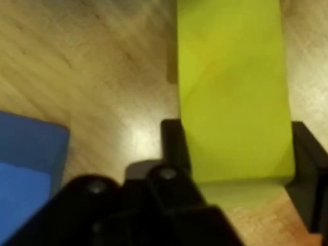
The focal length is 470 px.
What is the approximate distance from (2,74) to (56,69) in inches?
0.95

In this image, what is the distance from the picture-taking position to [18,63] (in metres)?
0.19

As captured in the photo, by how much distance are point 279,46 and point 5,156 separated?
10.9 cm

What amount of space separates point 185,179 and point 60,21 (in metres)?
0.10

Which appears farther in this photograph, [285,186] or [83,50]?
[83,50]

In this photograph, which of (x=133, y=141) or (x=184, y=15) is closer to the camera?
(x=184, y=15)

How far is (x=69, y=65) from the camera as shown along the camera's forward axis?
0.636ft

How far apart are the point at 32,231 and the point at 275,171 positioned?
0.08 m

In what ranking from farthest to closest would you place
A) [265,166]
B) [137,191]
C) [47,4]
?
[47,4]
[265,166]
[137,191]

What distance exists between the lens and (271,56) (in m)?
0.16

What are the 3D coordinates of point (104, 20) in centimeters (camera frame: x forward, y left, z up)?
(18.4, 2.4, 4.1)

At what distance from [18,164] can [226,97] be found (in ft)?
0.27

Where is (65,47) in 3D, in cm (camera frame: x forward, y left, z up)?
(19.0, 4.1, 3.1)

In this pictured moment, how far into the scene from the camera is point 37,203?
0.18 m

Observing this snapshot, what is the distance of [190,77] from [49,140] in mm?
69

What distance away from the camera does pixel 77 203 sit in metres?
0.11

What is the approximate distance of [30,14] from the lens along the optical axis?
0.18m

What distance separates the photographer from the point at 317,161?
0.461ft

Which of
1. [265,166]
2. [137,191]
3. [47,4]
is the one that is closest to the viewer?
[137,191]

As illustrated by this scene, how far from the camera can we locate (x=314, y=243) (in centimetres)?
23.4

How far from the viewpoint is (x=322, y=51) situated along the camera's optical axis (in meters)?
0.19

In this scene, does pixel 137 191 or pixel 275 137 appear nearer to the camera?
pixel 137 191

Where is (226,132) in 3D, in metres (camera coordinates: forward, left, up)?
(0.156, -0.021, -0.003)
